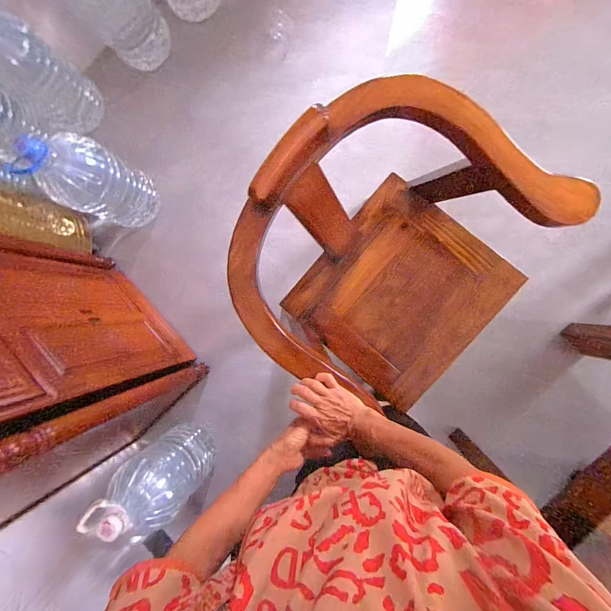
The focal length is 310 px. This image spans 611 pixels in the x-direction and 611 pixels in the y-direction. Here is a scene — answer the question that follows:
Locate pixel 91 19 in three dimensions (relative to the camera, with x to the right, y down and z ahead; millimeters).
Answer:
(-841, -1125, 1221)

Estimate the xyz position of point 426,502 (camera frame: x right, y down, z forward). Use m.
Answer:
(0.133, 0.217, 0.343)

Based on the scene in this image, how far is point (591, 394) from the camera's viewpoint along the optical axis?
103.3 centimetres

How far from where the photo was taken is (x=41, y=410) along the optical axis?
0.659 m

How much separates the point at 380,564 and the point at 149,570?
250 millimetres

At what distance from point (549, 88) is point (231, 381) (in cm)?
178.3

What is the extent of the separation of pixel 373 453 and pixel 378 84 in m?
0.577

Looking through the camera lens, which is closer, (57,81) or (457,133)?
(457,133)

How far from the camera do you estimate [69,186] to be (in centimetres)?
101.6

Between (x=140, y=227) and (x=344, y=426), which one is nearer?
(x=344, y=426)

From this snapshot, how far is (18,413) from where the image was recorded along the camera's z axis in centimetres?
60.8

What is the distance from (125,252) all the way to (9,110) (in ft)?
1.980

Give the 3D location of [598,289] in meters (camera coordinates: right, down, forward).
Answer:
(1.115, -0.061, 1.181)

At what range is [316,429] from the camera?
519 millimetres

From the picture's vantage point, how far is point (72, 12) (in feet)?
3.925

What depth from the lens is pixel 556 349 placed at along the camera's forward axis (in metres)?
1.172

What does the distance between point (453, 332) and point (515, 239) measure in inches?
29.69

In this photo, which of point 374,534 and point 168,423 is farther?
point 168,423

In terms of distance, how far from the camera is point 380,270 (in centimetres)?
84.3

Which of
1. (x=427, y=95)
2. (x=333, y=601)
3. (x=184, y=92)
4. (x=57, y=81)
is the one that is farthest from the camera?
(x=184, y=92)

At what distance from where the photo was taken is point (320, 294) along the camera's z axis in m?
0.842

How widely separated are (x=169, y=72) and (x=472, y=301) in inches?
59.51

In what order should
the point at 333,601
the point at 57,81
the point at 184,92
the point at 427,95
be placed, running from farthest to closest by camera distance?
the point at 184,92
the point at 57,81
the point at 427,95
the point at 333,601
